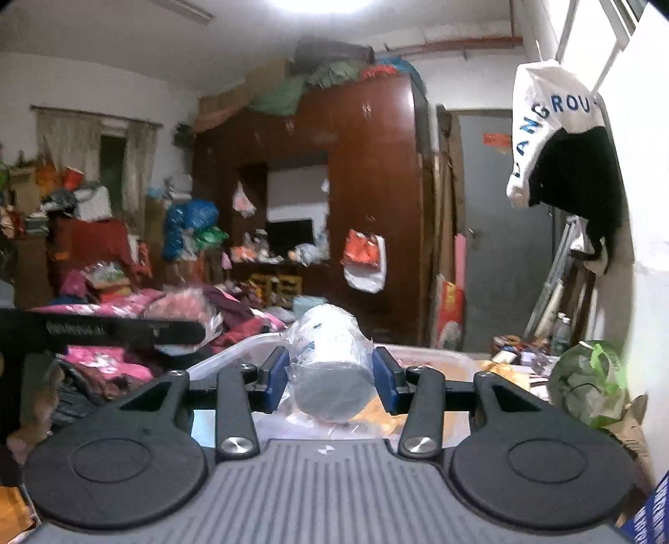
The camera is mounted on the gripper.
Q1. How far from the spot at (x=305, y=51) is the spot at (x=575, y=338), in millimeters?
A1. 3153 mm.

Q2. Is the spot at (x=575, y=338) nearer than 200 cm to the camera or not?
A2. Yes.

